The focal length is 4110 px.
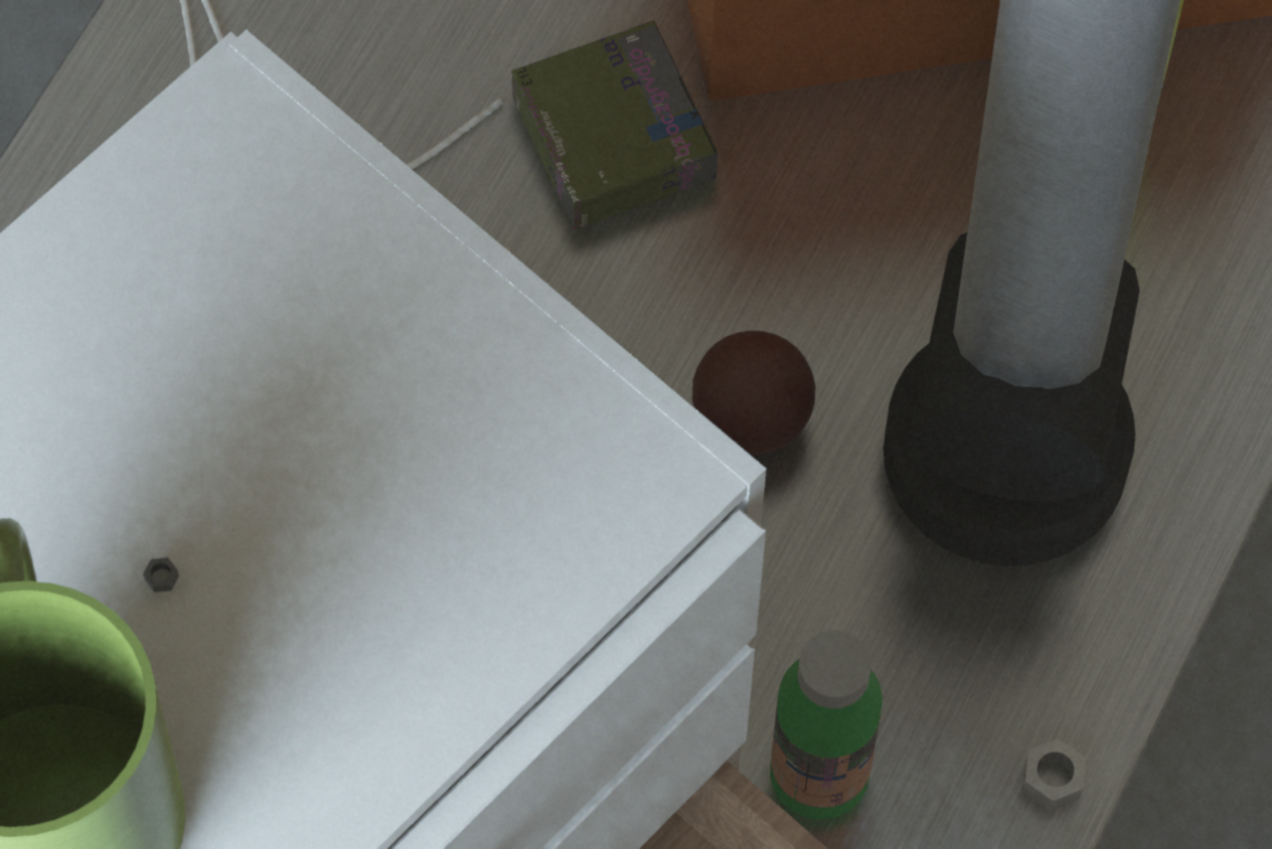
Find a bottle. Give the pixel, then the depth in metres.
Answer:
(826, 727), 1.732 metres

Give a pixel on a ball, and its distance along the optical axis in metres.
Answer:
(755, 390), 1.851 metres

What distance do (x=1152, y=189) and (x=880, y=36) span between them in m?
0.149

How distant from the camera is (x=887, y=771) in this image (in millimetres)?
1831

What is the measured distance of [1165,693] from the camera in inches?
72.81

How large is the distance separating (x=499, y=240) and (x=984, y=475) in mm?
278

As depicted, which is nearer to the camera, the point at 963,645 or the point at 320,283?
the point at 320,283

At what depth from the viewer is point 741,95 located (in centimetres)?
197.9

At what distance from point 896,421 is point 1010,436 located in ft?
0.343

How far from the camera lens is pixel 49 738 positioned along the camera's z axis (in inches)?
50.49

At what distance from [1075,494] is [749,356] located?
0.532 feet

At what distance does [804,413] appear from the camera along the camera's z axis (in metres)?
1.866

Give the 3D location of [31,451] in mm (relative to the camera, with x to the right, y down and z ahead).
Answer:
(-196, 9, 1329)

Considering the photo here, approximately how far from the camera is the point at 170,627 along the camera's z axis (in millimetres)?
1303

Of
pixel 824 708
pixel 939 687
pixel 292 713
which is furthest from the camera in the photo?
pixel 939 687

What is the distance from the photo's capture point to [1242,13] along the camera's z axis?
199.5cm

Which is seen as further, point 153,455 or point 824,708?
point 824,708

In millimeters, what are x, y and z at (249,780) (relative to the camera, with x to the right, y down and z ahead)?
(-120, 111, 1281)

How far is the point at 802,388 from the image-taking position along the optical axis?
1862 millimetres
